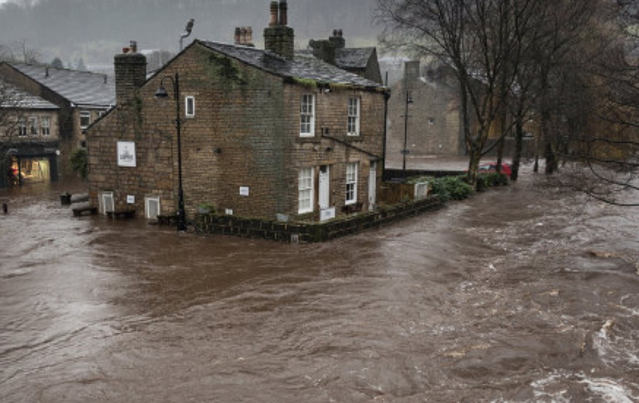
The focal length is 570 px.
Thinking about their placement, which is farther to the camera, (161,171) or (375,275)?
(161,171)

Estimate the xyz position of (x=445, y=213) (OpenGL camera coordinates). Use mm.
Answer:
(6070, -647, -27666)

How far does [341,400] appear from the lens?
867 centimetres

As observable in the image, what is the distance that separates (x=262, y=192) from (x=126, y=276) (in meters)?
6.72

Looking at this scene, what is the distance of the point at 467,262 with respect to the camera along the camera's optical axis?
1797 cm

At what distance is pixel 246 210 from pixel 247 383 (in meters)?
12.8

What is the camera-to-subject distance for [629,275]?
15.9m

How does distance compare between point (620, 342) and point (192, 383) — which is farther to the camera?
point (620, 342)

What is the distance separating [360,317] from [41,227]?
17.4 m

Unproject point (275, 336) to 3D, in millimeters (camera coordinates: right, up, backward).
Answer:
(-909, -2791, -11469)

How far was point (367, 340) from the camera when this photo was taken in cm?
1113

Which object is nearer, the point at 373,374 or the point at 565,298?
the point at 373,374

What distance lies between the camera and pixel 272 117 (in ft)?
68.6

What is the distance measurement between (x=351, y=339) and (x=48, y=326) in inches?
260

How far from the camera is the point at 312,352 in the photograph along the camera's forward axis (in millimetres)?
10614

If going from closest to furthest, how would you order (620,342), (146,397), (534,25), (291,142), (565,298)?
(146,397) → (620,342) → (565,298) → (291,142) → (534,25)

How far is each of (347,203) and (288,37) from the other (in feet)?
24.9

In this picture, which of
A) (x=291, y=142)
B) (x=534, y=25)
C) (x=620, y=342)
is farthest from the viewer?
(x=534, y=25)

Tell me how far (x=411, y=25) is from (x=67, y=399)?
30655 mm

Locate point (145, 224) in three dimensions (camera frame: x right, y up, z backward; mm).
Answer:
(-7521, -1004, -24224)

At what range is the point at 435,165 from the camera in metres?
54.4

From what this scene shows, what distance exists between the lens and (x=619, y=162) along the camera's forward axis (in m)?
13.1

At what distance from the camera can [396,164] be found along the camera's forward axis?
5473 cm
